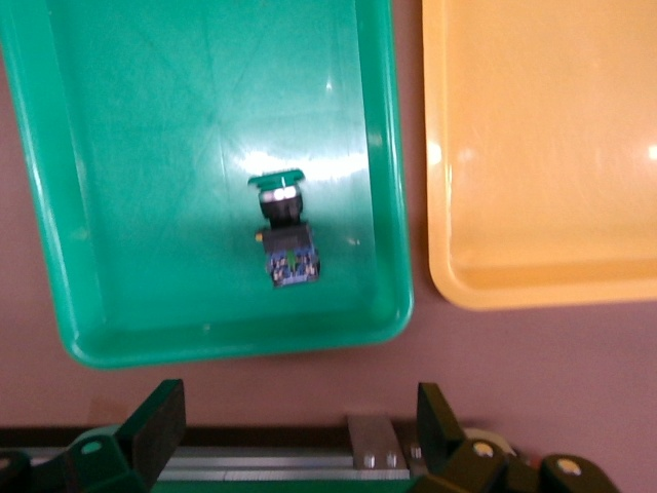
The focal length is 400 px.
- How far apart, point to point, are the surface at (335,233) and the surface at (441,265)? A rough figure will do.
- around 80 millimetres
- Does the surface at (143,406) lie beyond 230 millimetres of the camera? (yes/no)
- no
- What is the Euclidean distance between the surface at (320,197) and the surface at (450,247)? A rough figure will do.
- around 105 millimetres
